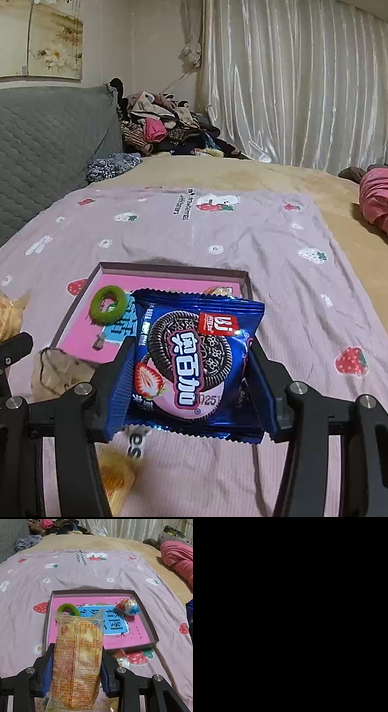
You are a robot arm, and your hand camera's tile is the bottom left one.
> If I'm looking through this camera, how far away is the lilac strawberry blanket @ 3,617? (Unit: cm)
32.2
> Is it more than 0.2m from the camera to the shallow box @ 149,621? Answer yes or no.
Yes
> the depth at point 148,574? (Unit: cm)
63.5
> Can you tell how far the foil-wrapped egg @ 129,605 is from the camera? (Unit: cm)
37.1
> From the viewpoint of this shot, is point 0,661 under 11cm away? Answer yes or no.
No
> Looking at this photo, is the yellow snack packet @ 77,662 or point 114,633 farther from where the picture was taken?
point 114,633
